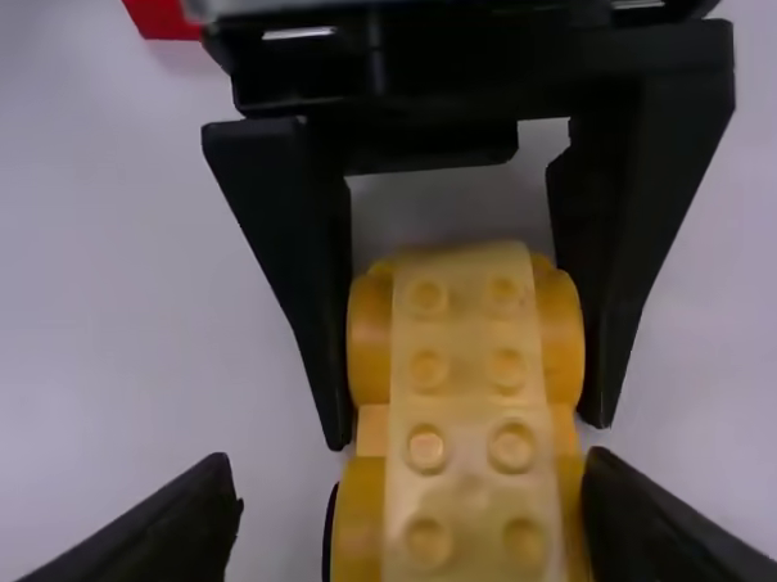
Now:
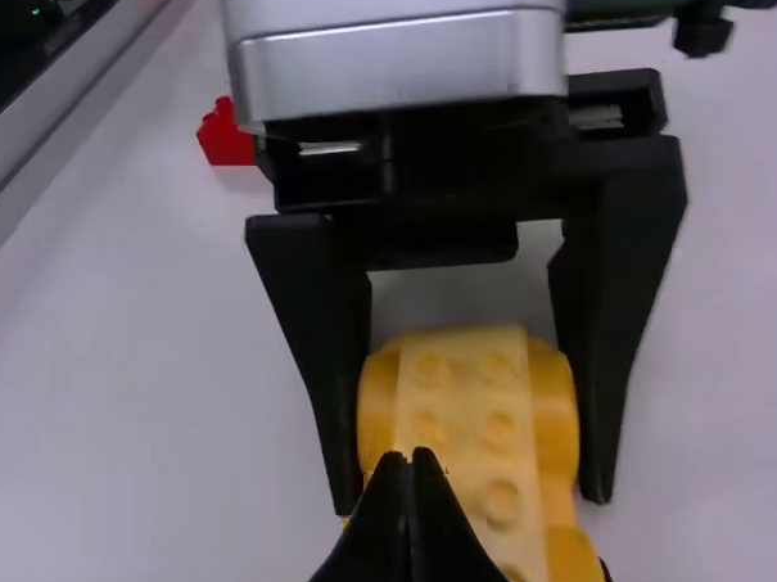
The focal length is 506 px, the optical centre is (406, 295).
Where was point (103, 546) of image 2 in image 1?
[73, 486]
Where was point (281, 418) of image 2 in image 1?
[257, 341]
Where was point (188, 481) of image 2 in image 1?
[159, 413]
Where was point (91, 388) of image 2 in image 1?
[32, 313]
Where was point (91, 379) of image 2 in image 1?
[31, 303]
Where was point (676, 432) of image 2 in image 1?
[676, 347]
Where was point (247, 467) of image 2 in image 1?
[223, 396]
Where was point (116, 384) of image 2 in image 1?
[61, 308]
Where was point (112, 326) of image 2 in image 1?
[46, 240]
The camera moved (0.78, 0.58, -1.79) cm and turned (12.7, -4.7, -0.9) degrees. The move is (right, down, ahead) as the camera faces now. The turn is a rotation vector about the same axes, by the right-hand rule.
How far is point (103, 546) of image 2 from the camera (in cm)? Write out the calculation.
Same point in image 1: (73, 486)
Lens distortion: small
With the camera's turn undone = (73, 486) rotated by (-12.7, 4.7, 0.9) degrees = (92, 608)
Parallax in y = 608 - 546 = 62 px
Pixels from centre = 608 - 295 = 313 px
Depth = (focal length · move down - pixels from centre · move ahead) / parallax = (506 · 0.58 - 313 · (-1.79)) / 62 = (293.48 - (-560.27)) / 62 = 853.75 / 62 = 13.8 cm
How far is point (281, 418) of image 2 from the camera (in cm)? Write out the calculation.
Same point in image 1: (257, 341)
Lens distortion: small
With the camera's turn undone = (257, 341) rotated by (-12.7, 4.7, 0.9) degrees = (294, 454)
Parallax in y = 454 - 418 = 36 px
Pixels from centre = 454 - 295 = 159 px
Depth = (focal length · move down - pixels from centre · move ahead) / parallax = (506 · 0.58 - 159 · (-1.79)) / 36 = (293.48 - (-284.61)) / 36 = 578.09 / 36 = 16.1 cm
